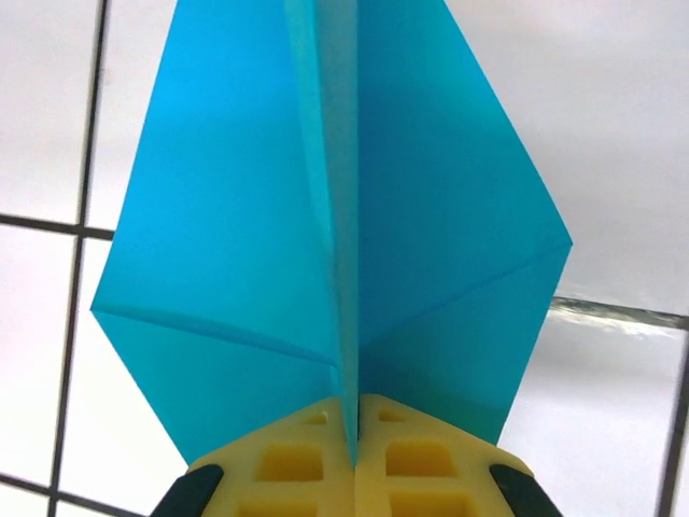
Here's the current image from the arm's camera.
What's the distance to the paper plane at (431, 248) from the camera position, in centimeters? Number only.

9.8

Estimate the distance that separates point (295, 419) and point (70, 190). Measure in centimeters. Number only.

13.2

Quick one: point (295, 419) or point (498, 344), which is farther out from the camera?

point (498, 344)

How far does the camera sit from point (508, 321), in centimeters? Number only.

10.1

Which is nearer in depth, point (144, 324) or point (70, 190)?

point (144, 324)

